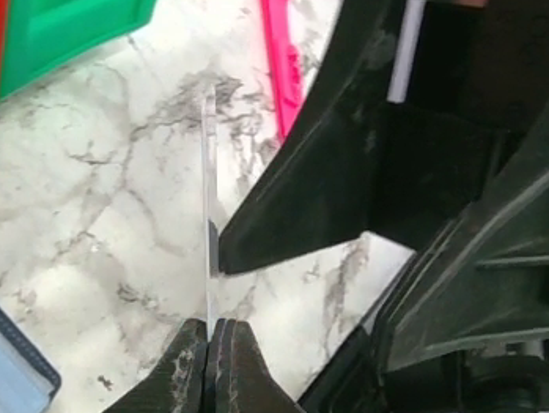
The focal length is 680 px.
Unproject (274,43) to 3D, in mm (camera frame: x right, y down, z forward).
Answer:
(-1, -124, 530)

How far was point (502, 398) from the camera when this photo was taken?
17.88 inches

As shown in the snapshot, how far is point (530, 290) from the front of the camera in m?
0.203

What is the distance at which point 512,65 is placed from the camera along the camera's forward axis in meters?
0.214

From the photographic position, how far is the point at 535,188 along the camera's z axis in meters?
0.176

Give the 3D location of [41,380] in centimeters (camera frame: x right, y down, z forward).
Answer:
(-9.5, 7.1, 27.1)

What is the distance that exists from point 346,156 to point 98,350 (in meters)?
0.161

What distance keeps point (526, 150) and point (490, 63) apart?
0.164 ft

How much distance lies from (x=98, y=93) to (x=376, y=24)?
18.7cm

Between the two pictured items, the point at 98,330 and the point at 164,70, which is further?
the point at 164,70

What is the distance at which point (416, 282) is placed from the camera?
0.553 ft

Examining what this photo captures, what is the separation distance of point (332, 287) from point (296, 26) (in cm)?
22.4

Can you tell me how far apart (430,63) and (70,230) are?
0.591 ft

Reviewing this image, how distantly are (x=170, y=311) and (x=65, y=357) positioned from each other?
0.077 meters

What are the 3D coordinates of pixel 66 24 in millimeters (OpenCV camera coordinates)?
(-87, -76, 287)

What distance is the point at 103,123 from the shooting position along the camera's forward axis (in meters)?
0.357

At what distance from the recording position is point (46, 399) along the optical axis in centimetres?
27.3

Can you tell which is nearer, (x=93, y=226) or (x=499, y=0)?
(x=499, y=0)

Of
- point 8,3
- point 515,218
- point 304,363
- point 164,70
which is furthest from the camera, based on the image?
point 304,363

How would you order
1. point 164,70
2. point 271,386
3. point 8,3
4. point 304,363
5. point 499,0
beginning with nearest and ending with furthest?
point 271,386 → point 499,0 → point 8,3 → point 164,70 → point 304,363

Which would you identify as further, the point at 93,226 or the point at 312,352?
the point at 312,352

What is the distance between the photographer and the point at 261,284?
44.5 cm

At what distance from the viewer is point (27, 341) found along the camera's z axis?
0.275m
